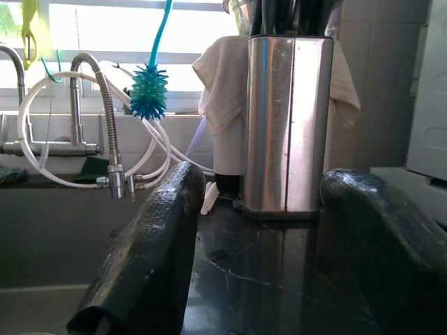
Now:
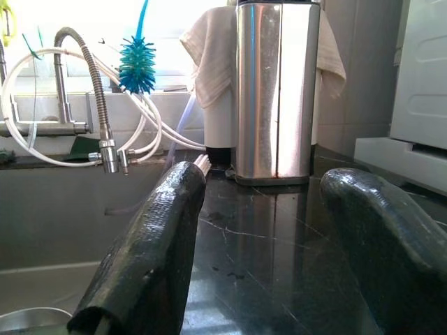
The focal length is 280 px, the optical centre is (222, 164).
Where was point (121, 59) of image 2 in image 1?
[133, 85]
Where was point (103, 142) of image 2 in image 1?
[112, 167]
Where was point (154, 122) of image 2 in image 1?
[164, 146]
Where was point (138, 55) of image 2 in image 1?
[150, 82]
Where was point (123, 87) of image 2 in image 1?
[134, 112]
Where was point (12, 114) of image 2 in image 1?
[27, 134]
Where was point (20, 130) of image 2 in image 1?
[33, 149]
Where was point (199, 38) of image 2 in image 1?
[211, 66]
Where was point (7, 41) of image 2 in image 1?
[27, 65]
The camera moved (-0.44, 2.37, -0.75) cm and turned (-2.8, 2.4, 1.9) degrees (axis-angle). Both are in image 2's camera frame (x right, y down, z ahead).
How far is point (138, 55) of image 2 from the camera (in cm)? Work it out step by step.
Match in image 1: (150, 82)
Lens distortion: small
Corrected for the turn = (150, 82) rotated by (2.8, -2.4, -1.9) degrees = (133, 69)
Disparity in y = 69 - 55 = 14 px
Pixels from centre = 69 - 164 = -95 px
Depth = (focal length · move down - pixels from centre · move ahead) / disparity = (280 · 2.37 - (-95) · (-0.75)) / 14 = (663.6 - 71.25) / 14 = 592.35 / 14 = 42.3 cm
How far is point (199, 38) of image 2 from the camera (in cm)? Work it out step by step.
Match in image 1: (211, 66)
Lens distortion: small
Corrected for the turn = (211, 66) rotated by (2.8, -2.4, -1.9) degrees = (195, 51)
Disparity in y = 51 - 38 = 13 px
Pixels from centre = 51 - 164 = -113 px
Depth = (focal length · move down - pixels from centre · move ahead) / disparity = (280 · 2.37 - (-113) · (-0.75)) / 13 = (663.6 - 84.75) / 13 = 578.85 / 13 = 44.5 cm
